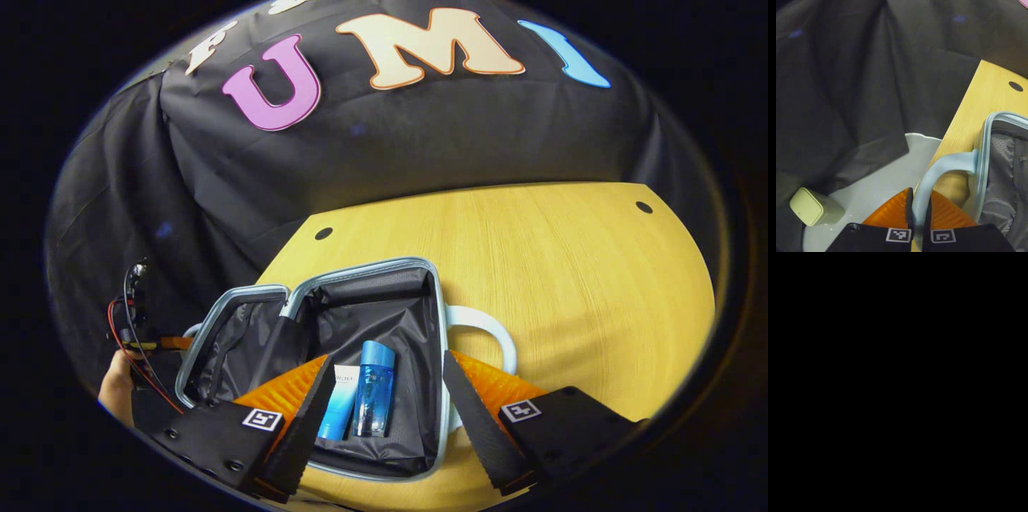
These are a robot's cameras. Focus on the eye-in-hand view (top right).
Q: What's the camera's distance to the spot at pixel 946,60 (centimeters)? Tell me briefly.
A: The spot at pixel 946,60 lies at roughly 49.7 cm from the camera.
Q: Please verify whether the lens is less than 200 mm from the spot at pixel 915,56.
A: no
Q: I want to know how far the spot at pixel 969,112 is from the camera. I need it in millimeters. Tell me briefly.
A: From where the picture was taken, the spot at pixel 969,112 is about 275 mm away.
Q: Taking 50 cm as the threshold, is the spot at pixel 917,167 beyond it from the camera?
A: yes
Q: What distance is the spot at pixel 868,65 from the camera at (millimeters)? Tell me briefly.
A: Seen from the camera, the spot at pixel 868,65 lies at a depth of 490 mm.
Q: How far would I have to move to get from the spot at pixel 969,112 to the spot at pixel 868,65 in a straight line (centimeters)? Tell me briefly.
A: Straight-line distance, the spot at pixel 969,112 to the spot at pixel 868,65: 41.6 cm.
